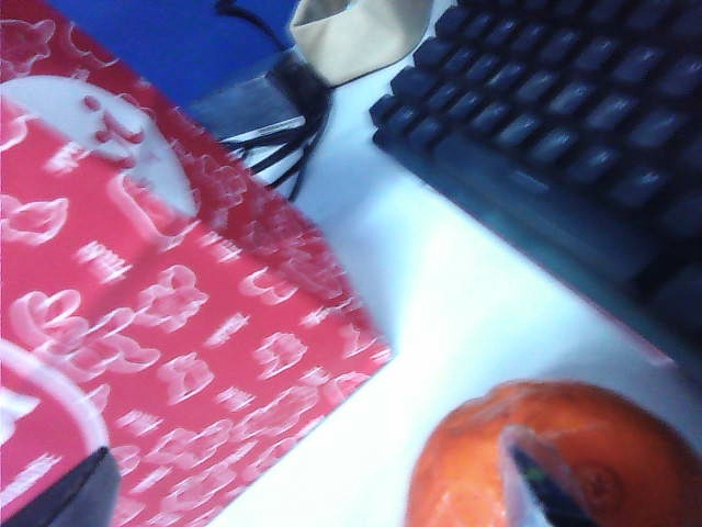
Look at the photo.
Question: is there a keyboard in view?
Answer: Yes, there's a keyboard at the upper right.

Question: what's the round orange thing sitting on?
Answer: It's sitting on a white tabletop.

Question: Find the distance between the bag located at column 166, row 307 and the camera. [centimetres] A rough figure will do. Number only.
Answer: 17

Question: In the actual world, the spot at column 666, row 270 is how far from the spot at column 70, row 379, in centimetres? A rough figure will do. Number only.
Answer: 18

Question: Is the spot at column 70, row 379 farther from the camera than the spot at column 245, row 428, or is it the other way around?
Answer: spot at column 245, row 428

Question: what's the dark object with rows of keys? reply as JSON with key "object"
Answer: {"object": "keyboard"}

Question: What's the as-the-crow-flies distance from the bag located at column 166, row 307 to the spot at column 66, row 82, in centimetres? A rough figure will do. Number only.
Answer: 8

